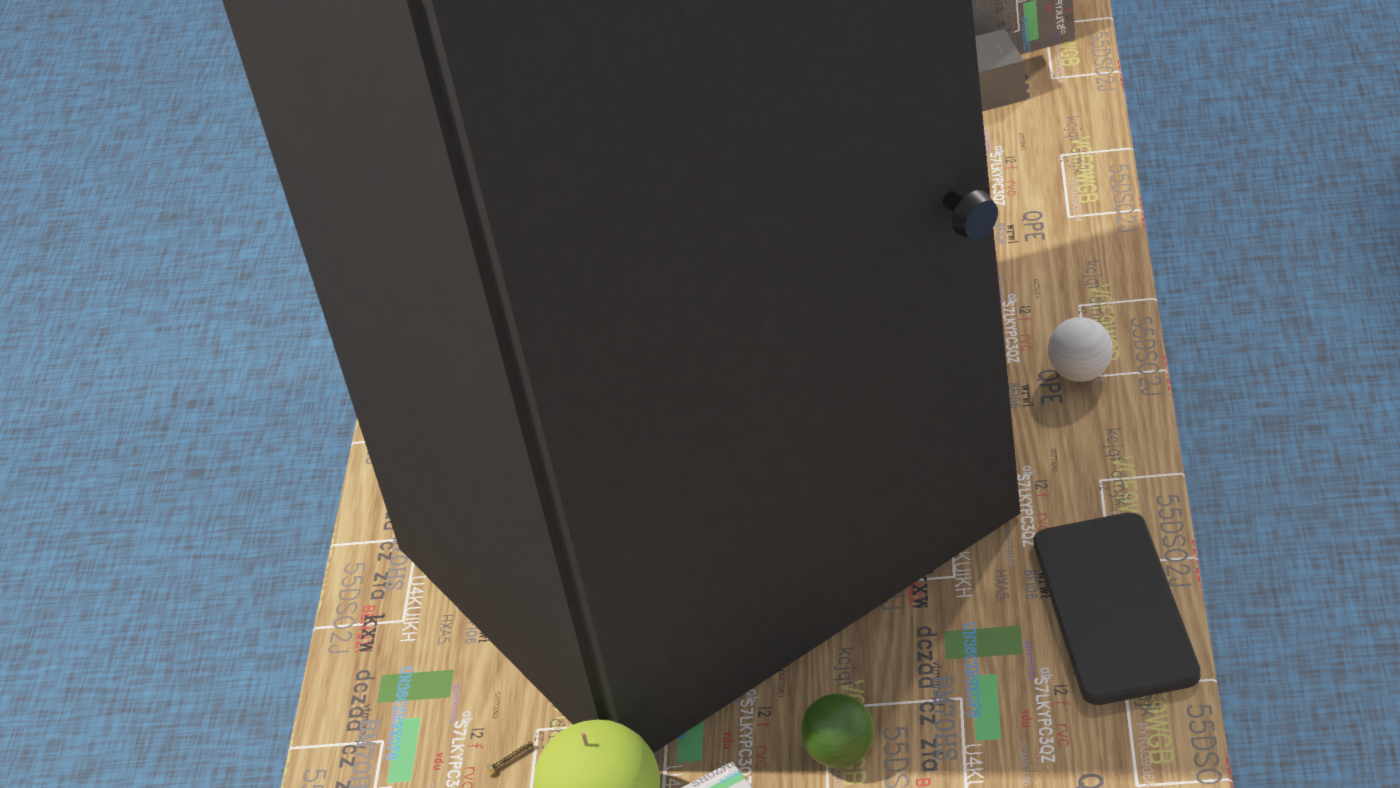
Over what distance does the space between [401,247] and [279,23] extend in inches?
5.24

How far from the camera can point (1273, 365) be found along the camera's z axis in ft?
9.239

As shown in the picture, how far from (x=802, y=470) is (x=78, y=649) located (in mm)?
1518

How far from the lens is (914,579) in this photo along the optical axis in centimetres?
157.1

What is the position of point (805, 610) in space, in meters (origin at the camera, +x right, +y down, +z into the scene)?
(0.063, 0.130, 1.522)

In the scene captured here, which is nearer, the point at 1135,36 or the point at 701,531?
the point at 701,531

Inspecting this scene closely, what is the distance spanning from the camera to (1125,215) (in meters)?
1.819

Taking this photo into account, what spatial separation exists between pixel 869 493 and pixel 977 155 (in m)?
0.218

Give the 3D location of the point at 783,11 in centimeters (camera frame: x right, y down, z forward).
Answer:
(4.2, -19.3, 127.8)

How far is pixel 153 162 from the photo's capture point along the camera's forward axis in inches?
136.33

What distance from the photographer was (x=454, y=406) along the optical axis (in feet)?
4.622

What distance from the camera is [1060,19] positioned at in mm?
1978

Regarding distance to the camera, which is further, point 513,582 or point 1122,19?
point 1122,19

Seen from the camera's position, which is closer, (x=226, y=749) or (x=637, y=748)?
(x=637, y=748)

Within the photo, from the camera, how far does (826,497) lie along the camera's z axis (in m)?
1.482

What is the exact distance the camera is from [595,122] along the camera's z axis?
1.239 m

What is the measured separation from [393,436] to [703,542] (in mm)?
226
